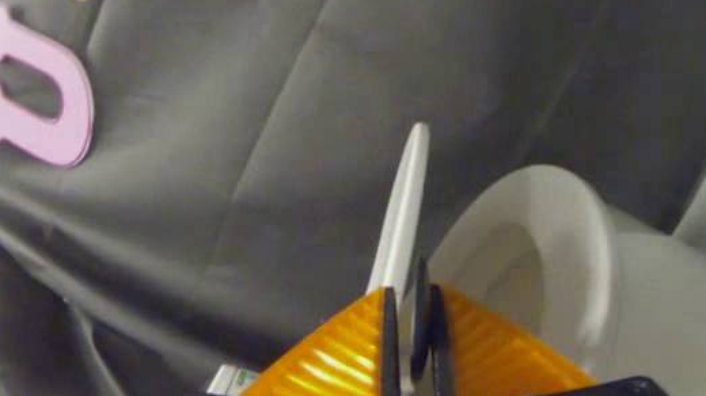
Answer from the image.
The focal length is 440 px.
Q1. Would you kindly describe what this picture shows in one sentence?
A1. A gripper with orange fingers is at a slender white object with a tapered tip, in front of a dark sheet, with a round white container on the right and part of a pink shape at the upper left.

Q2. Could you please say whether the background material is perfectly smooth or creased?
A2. The background material is creased.

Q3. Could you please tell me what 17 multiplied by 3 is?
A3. 17 multiplied by 3 is 51.

Q4. Which is further into the scene, pixel (185, 326) or pixel (247, 54)?
A4. Pixel (185, 326).

Q5. Could you check if pixel (561, 152) is closer to the camera than 0.4 m? (yes/no)
A5. No.

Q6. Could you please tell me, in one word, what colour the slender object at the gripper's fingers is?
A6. White

Q7. Quick one: depth of the black cloth wall at (372, 4)? Measure in meters.
A7. 0.453 m.

Q8. What is the direct line distance between the black cloth wall at (372, 4) and pixel (205, 115)? Measure in meters.
A8. 0.276 m.

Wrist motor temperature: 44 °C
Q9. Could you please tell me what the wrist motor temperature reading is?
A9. The wrist motor temperature is 44 °C.

